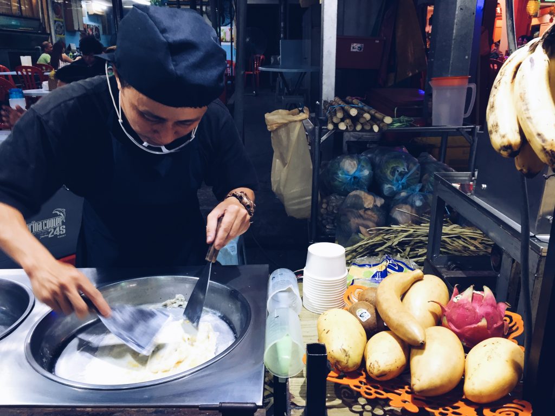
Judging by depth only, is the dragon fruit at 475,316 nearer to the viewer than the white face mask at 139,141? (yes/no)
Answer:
yes
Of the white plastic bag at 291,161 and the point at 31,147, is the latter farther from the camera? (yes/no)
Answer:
no
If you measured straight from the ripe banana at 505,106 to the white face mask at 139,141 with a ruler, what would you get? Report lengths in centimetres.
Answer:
69.0 centimeters
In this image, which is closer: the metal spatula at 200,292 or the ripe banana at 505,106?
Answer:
the ripe banana
